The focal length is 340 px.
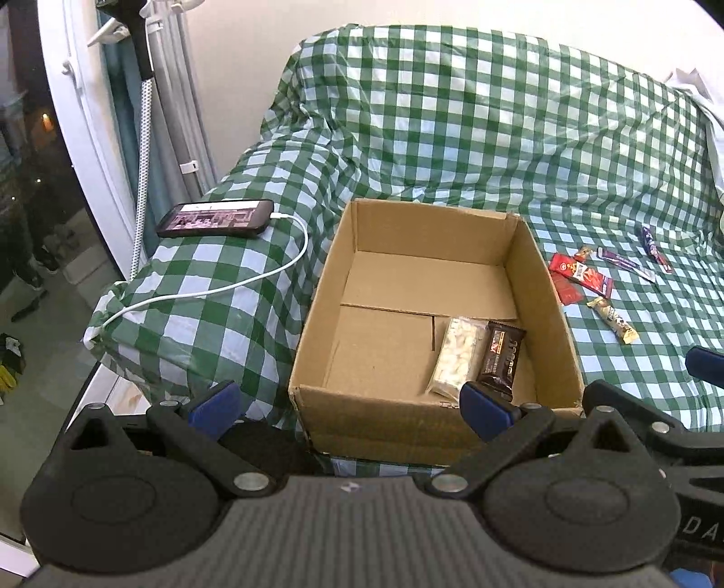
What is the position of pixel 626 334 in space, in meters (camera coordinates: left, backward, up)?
(-0.453, -0.416, -0.053)

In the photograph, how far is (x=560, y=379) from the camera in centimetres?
30.3

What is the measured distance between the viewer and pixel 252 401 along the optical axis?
0.339 m

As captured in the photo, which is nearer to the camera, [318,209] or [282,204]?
[282,204]

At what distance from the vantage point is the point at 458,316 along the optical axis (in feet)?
1.532

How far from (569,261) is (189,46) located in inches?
46.83

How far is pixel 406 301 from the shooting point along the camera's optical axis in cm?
49.2

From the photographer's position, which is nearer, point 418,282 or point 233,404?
point 233,404

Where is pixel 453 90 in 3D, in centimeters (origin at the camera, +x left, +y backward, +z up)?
(-23.0, -63.0, 48.1)

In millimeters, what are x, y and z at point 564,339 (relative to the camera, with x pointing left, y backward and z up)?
(-228, -310, -41)

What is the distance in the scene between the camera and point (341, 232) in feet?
1.519

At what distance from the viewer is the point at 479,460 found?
6.7cm

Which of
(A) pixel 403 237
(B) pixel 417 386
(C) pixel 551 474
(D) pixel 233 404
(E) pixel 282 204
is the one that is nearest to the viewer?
(C) pixel 551 474

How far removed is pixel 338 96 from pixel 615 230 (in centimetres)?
76.1

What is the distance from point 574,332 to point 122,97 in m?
1.135

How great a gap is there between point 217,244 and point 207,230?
2.8cm

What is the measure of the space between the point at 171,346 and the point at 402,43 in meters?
0.757

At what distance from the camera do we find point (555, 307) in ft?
1.127

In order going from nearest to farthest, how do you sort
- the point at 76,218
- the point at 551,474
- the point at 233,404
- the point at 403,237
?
the point at 551,474, the point at 233,404, the point at 403,237, the point at 76,218

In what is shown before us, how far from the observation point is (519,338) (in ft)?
1.359

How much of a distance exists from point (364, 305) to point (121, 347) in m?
0.327

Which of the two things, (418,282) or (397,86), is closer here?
(418,282)

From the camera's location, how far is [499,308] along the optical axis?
1.552 feet
